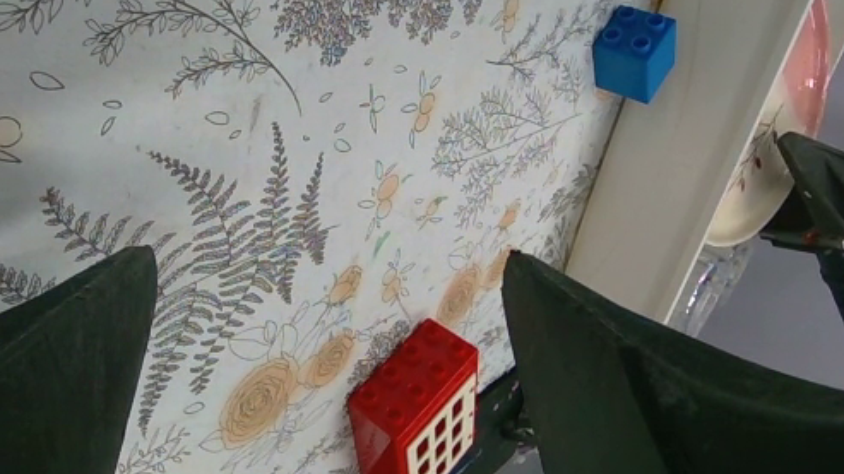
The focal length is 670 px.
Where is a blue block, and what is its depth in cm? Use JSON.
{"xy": [635, 45], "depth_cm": 35.3}
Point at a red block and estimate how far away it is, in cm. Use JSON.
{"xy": [411, 413], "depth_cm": 31.1}
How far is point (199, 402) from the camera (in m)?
0.236
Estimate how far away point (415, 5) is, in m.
0.235
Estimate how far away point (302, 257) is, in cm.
24.6
